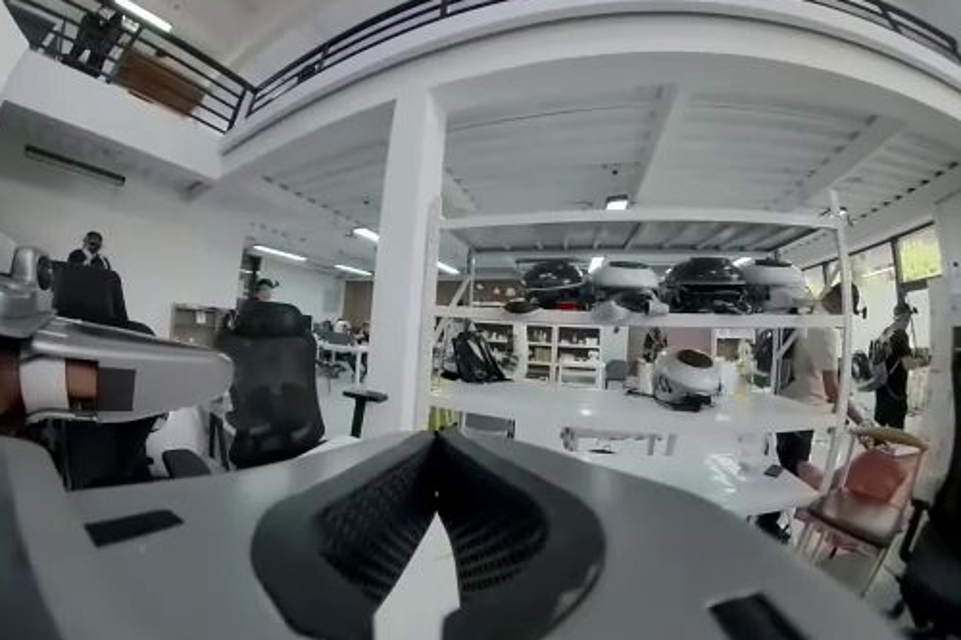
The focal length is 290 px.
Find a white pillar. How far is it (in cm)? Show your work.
Location: (406, 273)
Opposite edges: (375, 260), (435, 264)
Span in the image = sqrt((435 - 375)**2 + (264 - 260)**2) = 60 px
Actual span ~ 28.8 cm
Distance = focal length * actual span / span in the image = 290 * 28.8 / 60 = 139.2 cm
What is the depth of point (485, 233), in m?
1.445
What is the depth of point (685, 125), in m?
1.571
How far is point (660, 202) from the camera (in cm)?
269.6
